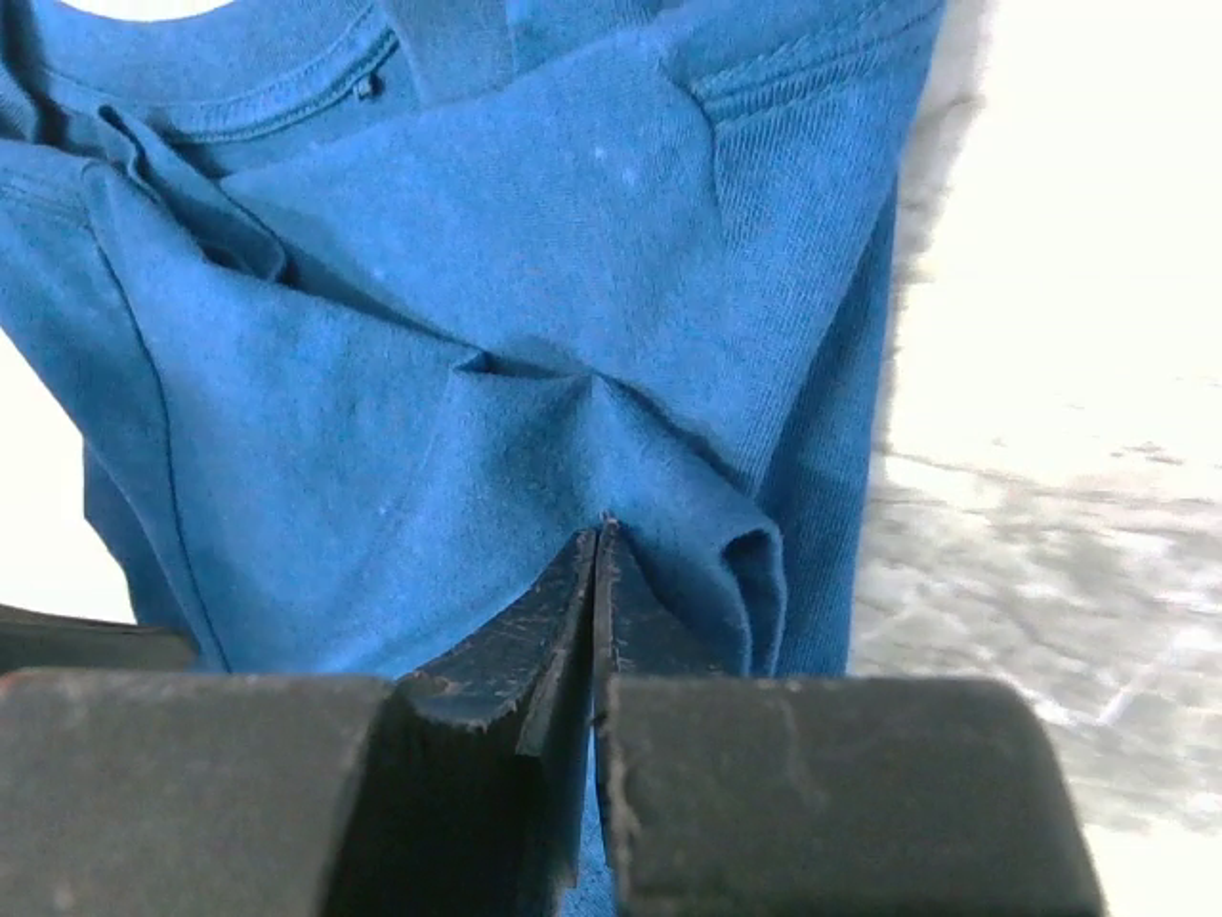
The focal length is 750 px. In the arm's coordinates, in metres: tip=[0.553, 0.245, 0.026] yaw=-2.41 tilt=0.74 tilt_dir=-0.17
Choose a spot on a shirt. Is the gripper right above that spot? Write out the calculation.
Shirt: pixel (631, 478)
Where the gripper would land: (609, 540)
Error right in the image ≈ 0.006 m
Error up in the image ≈ 0.015 m
Image right, in the arm's axes = (cos(yaw), sin(yaw)) = (cos(-2.41), sin(-2.41)) = (-0.744, -0.668)
Image up, in the arm's axes = (-sin(yaw), cos(yaw)) = (0.668, -0.744)
Move = error right × image right + error up × image up = 0.006 × (-0.744, -0.668) + 0.015 × (0.668, -0.744) = (0.006, -0.015) m
Goal = tip + move = (0.553, 0.245) + (0.006, -0.015) = (0.559, 0.230) m
Length of the move = √(0.006² + (-0.015)²) = 0.016 m
Lined up (within 0.02 m)? 0.016 < 0.02, so yes
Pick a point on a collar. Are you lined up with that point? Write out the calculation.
Collar: pixel (249, 94)
Where the gripper would land: (609, 540)
Error right in the image ≈ -0.116 m
Error up in the image ≈ 0.092 m
Image right, in the arm's axes = (cos(yaw), sin(yaw)) = (cos(-2.41), sin(-2.41)) = (-0.744, -0.668)
Image up, in the arm's axes = (-sin(yaw), cos(yaw)) = (0.668, -0.744)
Move = error right × image right + error up × image up = -0.116 × (-0.744, -0.668) + 0.092 × (0.668, -0.744) = (0.148, 0.009) m
Goal = tip + move = (0.553, 0.245) + (0.148, 0.009) = (0.701, 0.254) m
Length of the move = √(0.148² + 0.009²) = 0.148 m
Lined up (within 0.02 m)? 0.148 ≥ 0.02, so no
